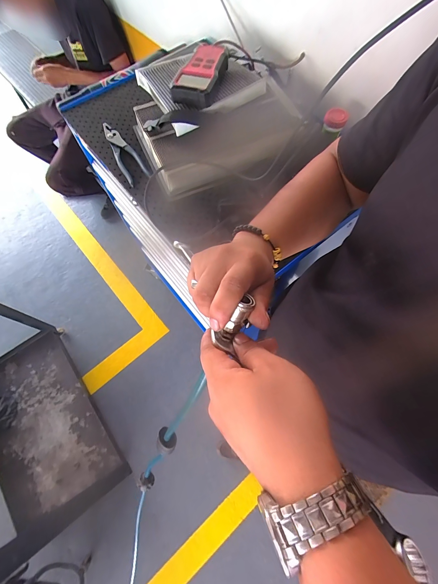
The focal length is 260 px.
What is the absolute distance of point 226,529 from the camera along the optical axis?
108.9 cm

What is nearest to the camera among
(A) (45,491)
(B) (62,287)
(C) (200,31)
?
(A) (45,491)

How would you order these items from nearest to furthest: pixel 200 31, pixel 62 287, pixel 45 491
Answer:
pixel 45 491 → pixel 200 31 → pixel 62 287

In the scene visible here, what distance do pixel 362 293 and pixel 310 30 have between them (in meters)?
0.588

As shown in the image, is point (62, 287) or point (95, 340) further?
point (62, 287)

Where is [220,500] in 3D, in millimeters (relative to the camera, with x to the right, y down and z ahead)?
(6, 894, 1127)

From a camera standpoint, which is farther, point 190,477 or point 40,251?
point 40,251

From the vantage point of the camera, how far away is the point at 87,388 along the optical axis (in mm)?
1260

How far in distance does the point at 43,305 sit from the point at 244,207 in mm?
1454

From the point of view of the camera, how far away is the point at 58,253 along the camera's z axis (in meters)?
1.592

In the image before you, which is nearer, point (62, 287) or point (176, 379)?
point (176, 379)

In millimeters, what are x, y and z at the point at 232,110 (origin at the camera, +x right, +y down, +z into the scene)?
(27, -367, 532)

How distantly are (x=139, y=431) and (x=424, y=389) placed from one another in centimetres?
129.3

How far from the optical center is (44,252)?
161.0 cm

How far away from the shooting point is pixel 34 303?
149.3 centimetres

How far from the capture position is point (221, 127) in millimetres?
542

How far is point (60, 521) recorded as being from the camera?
0.645 m

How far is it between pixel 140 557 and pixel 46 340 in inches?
39.69

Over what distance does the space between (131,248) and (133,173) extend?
106.7 centimetres

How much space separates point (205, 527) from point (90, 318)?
43.71 inches

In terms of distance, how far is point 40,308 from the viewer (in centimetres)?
147.8

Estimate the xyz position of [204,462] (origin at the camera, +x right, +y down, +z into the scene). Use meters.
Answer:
(-0.065, 0.752, 1.162)

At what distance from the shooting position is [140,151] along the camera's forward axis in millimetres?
593
